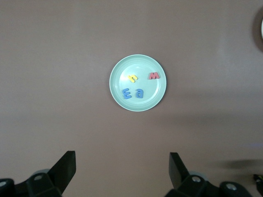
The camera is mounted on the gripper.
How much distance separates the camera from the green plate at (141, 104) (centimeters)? That's 58.3 centimeters.
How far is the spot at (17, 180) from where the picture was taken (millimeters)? Approximately 669 millimeters.
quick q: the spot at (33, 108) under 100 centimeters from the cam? Yep
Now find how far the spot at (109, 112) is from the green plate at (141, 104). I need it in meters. I get 0.129 meters.
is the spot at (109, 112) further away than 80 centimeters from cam Nope
